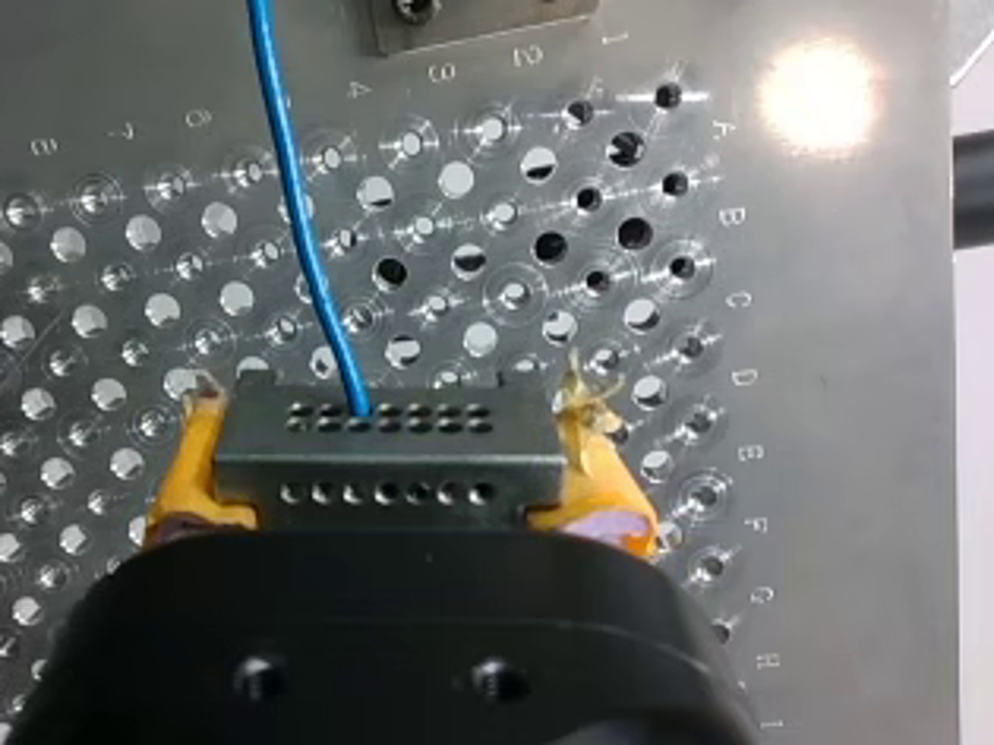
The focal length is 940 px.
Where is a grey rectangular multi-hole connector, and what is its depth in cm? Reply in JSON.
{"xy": [449, 462], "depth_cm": 11.1}
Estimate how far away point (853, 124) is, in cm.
21.8
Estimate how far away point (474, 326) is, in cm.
23.9
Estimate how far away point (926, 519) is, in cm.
24.2
